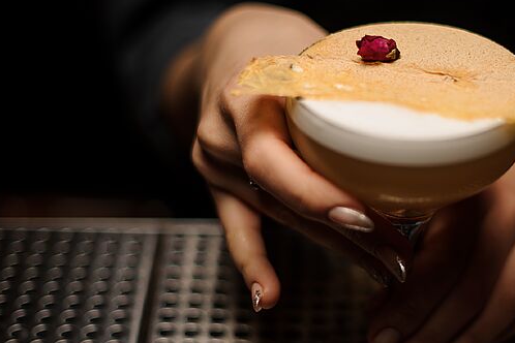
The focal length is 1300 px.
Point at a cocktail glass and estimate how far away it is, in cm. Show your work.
Pixel: (402, 154)
Edge pixels: (293, 139), (506, 168)
Apparent span = sqrt((506 - 293)^2 + (168 - 139)^2) = 215 px
Physical span ≈ 8.6 cm
Distance from the camera = focal length * physical span / apparent span = 1300 * 8.6 / 215 = 52.0 cm
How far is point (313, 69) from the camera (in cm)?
54.4
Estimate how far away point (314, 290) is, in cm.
66.5
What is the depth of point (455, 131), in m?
0.514
